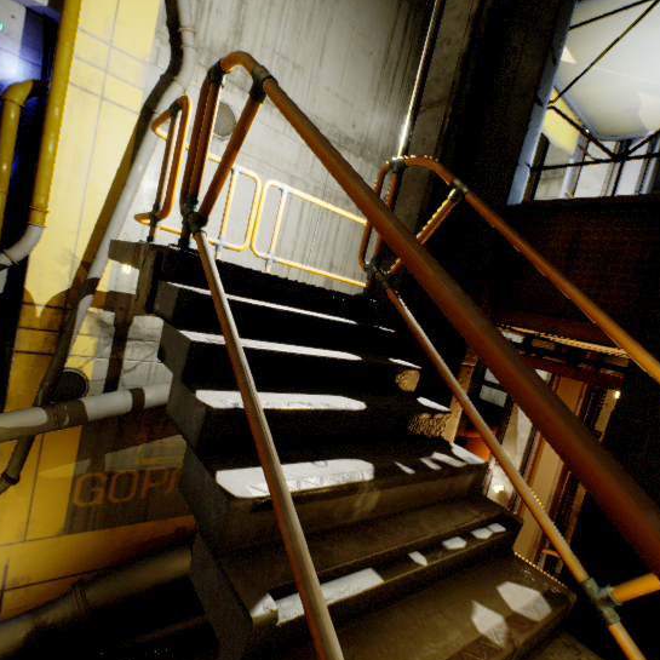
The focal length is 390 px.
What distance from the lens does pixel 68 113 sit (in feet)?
23.3

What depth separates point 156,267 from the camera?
8.81 feet

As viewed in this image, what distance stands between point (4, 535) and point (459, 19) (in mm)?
11370

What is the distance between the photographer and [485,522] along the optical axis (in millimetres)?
2425

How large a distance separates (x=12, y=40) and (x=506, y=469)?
9877 millimetres

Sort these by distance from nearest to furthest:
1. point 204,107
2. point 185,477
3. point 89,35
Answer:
point 185,477
point 204,107
point 89,35

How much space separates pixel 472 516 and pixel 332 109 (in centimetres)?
1056

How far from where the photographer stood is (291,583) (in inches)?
58.9

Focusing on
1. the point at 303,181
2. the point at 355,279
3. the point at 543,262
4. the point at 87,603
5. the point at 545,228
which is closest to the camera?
the point at 543,262

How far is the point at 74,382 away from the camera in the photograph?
792 centimetres

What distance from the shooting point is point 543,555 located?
8510 mm

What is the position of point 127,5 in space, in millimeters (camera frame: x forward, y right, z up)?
(7310, -3747, 6006)

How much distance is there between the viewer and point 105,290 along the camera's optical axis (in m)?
7.99

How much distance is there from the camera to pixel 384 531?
6.54 feet

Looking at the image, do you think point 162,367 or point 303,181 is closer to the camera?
point 162,367

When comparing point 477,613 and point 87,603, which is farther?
point 87,603

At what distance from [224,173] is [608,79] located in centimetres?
510

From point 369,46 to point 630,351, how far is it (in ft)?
37.8

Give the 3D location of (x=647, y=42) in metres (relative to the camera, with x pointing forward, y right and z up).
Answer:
(4.14, 3.33, 3.01)

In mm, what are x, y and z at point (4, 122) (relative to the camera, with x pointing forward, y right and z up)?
(6644, -5525, 3504)

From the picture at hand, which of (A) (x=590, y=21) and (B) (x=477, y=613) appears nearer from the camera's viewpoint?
(B) (x=477, y=613)

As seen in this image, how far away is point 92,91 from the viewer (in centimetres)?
724

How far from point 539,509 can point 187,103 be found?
402cm
